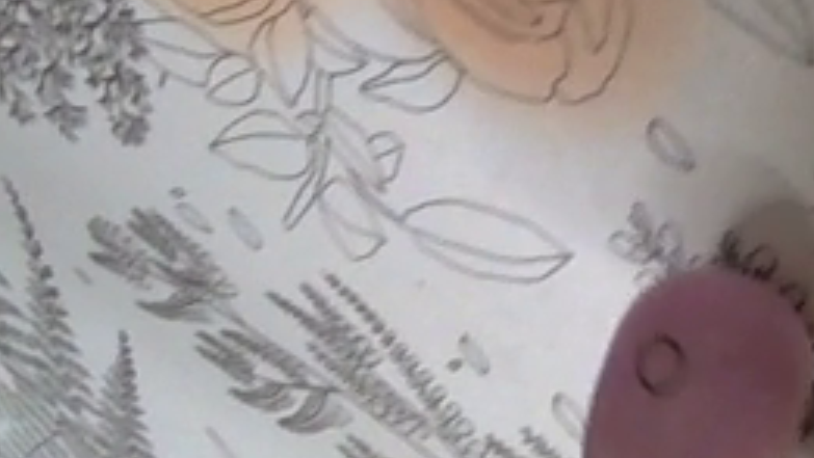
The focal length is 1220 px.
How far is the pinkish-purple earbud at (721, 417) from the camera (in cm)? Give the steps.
Physical size: about 1.6 cm
Edges: (591, 417), (803, 417)
Size in the image = 803 - 591 = 212 px
Distance = focal length * physical size / size in the image = 1220 * 1.6 / 212 = 9.2 cm
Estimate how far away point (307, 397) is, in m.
0.15
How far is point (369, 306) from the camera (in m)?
0.13
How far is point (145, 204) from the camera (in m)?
0.15
